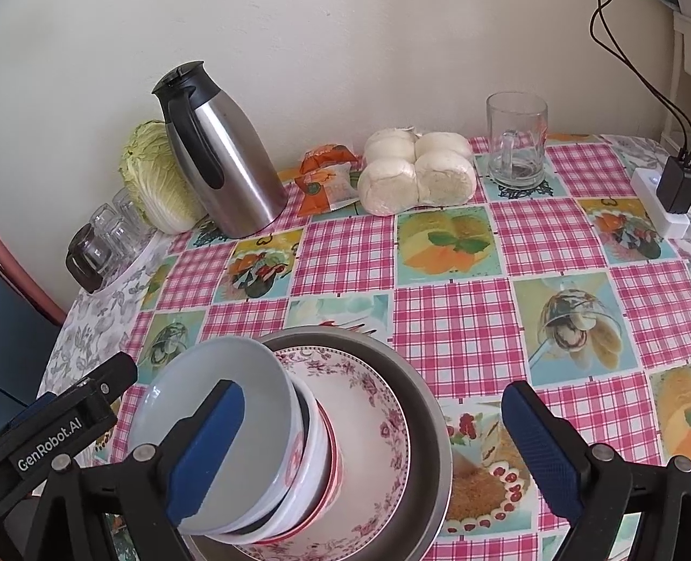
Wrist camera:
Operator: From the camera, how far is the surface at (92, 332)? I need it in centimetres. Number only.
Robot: 48.9
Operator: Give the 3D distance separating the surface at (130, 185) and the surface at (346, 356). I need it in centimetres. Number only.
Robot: 45.8
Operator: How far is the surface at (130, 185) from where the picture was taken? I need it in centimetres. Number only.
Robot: 44.4
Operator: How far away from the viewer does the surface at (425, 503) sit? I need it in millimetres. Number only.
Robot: 168
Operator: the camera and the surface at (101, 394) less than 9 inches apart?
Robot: yes
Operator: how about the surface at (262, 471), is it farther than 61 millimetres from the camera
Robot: yes
